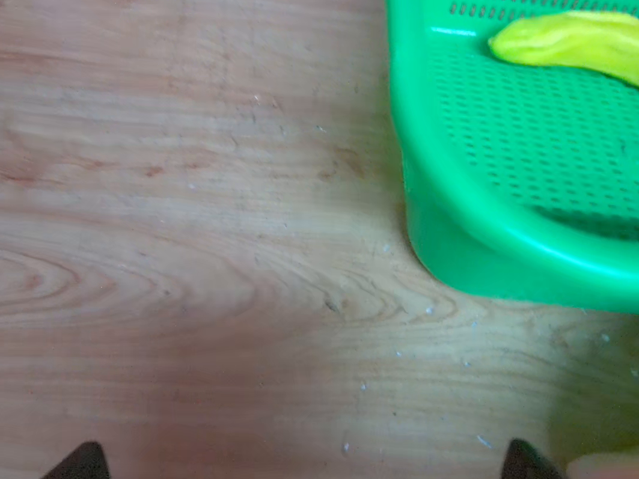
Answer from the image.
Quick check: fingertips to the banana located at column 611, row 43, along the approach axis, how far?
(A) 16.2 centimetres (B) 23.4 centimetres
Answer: B
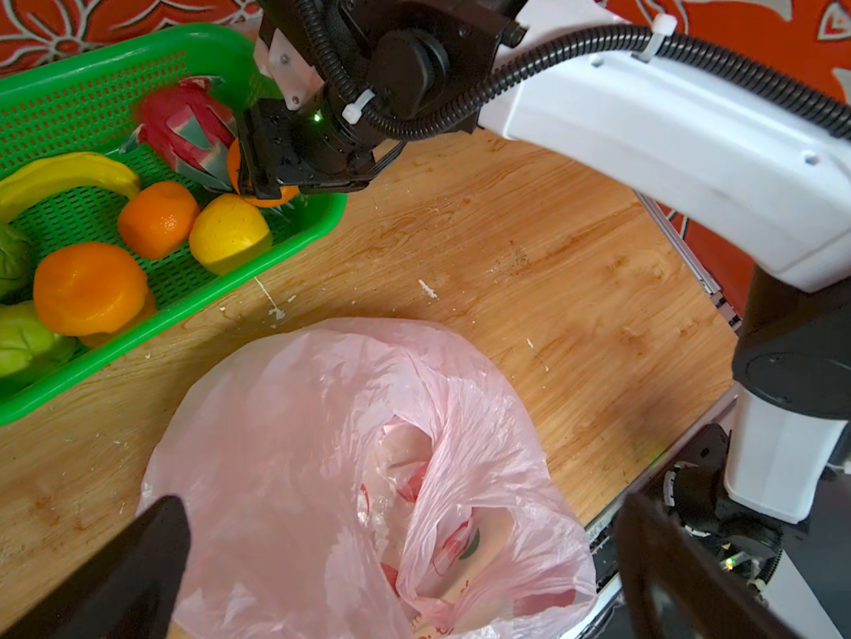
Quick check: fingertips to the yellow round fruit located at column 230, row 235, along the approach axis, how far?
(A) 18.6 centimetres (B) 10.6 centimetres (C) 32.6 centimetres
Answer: C
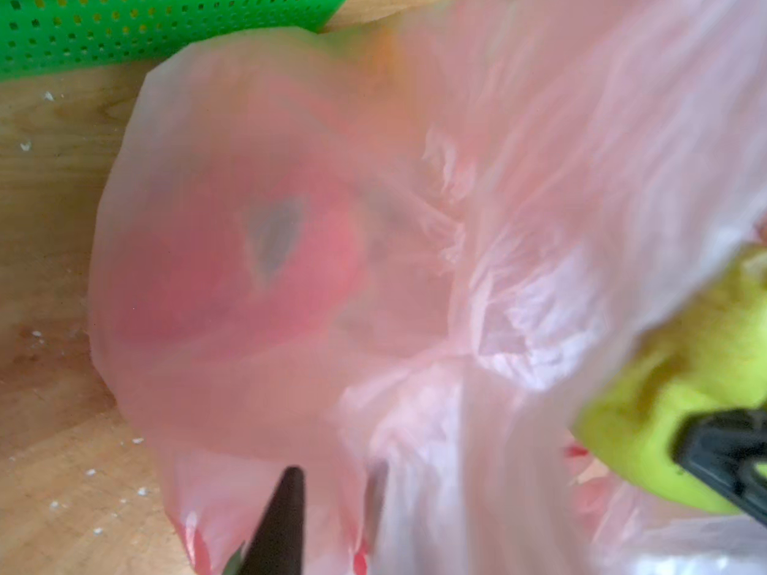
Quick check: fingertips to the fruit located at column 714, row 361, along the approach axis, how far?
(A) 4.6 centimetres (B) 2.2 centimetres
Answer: B
